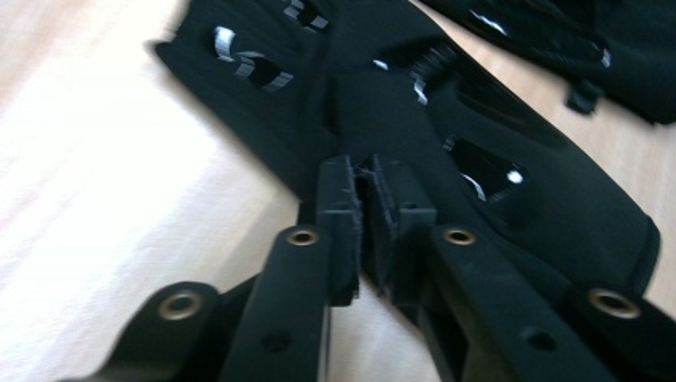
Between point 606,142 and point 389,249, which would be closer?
point 389,249

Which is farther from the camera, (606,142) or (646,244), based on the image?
(606,142)

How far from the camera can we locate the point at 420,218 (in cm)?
7.9

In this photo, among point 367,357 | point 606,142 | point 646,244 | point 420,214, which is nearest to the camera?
point 420,214

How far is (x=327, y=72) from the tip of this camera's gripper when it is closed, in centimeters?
5.0

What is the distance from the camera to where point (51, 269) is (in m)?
0.097

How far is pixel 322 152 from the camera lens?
0.111 metres

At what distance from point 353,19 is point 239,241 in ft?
0.318

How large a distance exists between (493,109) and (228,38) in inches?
4.16

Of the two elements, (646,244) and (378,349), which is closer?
(378,349)

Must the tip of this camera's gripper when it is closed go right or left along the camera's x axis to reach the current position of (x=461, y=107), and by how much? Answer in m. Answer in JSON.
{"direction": "right", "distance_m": 0.039}

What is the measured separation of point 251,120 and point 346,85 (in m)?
0.038

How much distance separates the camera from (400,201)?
0.082 meters

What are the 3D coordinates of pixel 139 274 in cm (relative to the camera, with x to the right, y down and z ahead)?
(-5.8, 2.4, 10.1)

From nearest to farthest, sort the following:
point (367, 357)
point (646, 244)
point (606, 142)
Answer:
point (367, 357)
point (646, 244)
point (606, 142)

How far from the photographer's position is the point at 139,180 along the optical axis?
10.9cm

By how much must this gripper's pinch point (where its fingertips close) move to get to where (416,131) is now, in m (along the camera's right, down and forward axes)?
(0.018, -0.023, 0.011)

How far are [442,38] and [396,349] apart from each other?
0.124m

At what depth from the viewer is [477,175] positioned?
0.410ft

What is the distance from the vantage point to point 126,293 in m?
0.099

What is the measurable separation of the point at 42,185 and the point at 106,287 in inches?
1.47

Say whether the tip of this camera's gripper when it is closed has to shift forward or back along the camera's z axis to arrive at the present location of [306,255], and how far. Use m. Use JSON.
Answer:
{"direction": "back", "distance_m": 0.043}

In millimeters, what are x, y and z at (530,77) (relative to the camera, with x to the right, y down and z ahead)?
(90, -54, 161)

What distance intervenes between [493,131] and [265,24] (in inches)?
3.79

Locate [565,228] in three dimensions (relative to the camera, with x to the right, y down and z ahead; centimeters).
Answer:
(8.0, 1.3, 12.2)

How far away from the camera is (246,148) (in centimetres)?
11.3

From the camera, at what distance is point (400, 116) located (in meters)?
0.124
